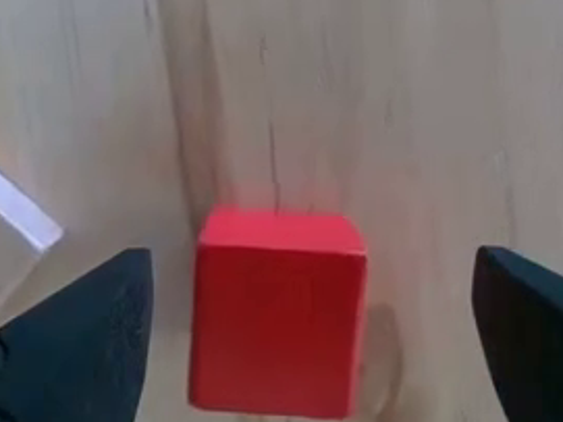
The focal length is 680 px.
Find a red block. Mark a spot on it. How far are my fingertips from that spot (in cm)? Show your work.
Where the fingertips would meet: at (320, 275), depth: about 10.9 cm
Red block: at (281, 262), depth: about 11.4 cm
Ahead = object depth - fingertip depth = 11.4 - 10.9 = 0.5 cm
Right of the fingertips: about -0.6 cm
Down from the fingertips: about -0.1 cm
Straight-line distance = sqrt(ahead^2 + right^2 + down^2) = sqrt(0.5^2 + (-0.6)^2 + (-0.1)^2) = 0.8 cm
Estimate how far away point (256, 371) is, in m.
0.117
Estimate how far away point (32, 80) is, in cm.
14.0
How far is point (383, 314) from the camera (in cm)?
14.6
